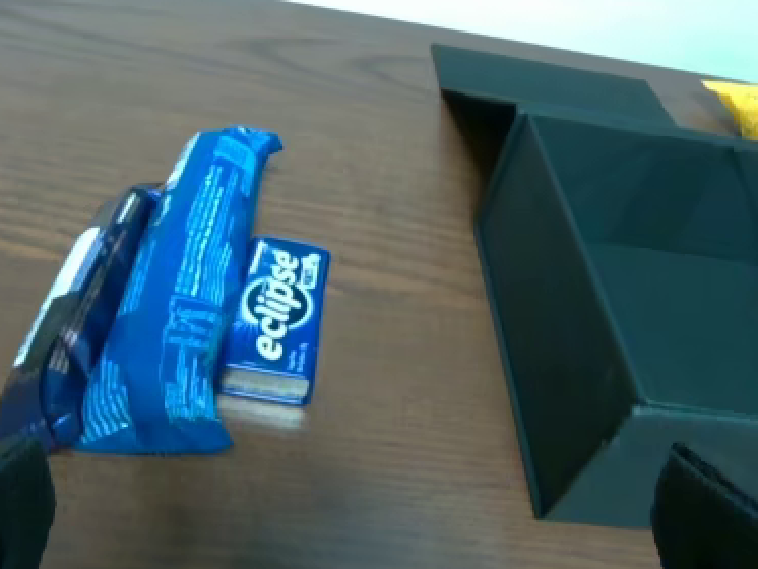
Swiping on a touchscreen showing this image from the blue packet located at column 273, row 340 straight over to the long blue wrapper located at column 151, row 403, would the swipe go left or right? left
If x runs from the photo's left edge rightward, is the long blue wrapper located at column 151, row 403's x minus the blue packet located at column 273, row 340's x positive? no
